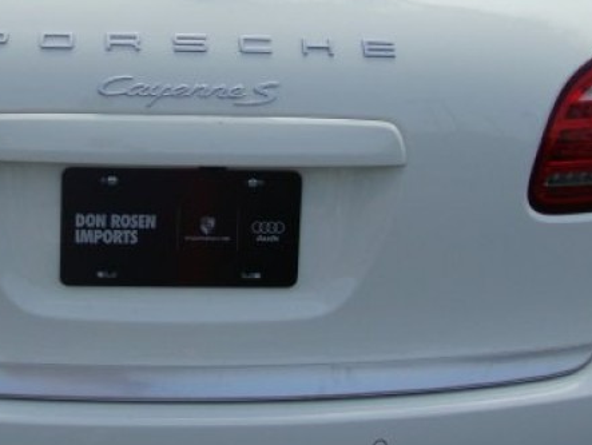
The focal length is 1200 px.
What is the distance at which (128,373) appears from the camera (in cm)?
190

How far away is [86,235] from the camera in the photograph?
6.19 ft

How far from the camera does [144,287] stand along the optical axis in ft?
6.31

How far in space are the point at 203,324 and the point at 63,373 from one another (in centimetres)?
23

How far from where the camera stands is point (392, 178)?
198 centimetres

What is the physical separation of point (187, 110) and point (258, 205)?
0.19 m

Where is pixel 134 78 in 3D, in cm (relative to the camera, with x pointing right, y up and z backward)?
(-25, 22, -185)

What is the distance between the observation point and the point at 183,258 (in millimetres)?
1930

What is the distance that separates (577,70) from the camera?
6.84 ft

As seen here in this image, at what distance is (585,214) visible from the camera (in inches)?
82.7

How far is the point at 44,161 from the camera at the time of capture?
6.03 feet

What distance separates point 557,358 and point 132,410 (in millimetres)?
721

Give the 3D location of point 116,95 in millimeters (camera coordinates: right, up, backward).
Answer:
(-276, 195, -1840)

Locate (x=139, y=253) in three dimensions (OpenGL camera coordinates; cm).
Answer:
(-25, -5, -191)

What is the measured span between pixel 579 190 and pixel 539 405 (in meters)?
0.36

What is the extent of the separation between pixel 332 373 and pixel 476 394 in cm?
24

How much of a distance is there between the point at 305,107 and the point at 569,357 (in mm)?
629

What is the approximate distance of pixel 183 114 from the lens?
186 cm
